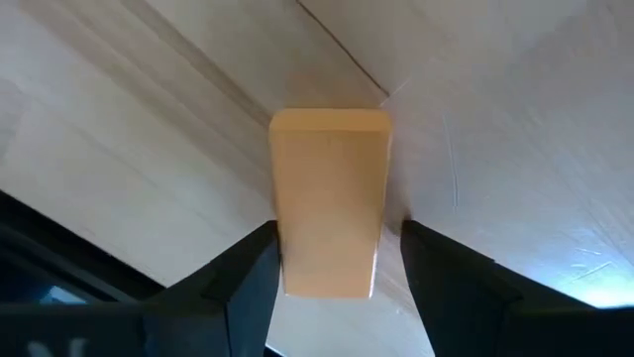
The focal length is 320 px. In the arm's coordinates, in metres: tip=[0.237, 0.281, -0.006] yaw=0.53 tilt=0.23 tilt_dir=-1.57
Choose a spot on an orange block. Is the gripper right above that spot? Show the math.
Orange block: pixel (330, 203)
Spot straight below the gripper: (347, 231)
Offset right in the picture ≈ -0.006 m
Offset up in the picture ≈ 0.018 m
Picture right, in the arm's axes = (cos(yaw), sin(yaw)) = (cos(0.53), sin(0.53)) = (0.863, 0.506)
Picture up, in the arm's axes = (-sin(yaw), cos(yaw)) = (-0.506, 0.863)
Move = offset right * picture right + offset up * picture up = -0.006 * (0.863, 0.506) + 0.018 * (-0.506, 0.863) = (-0.014, 0.012) m
Target = tip + move = (0.237, 0.281) + (-0.014, 0.012) = (0.223, 0.293) m
Distance to move = sqrt((-0.014)^2 + 0.012^2) = 0.018 m
Lined up (within 0.02 m)? 0.018 < 0.02, so yes
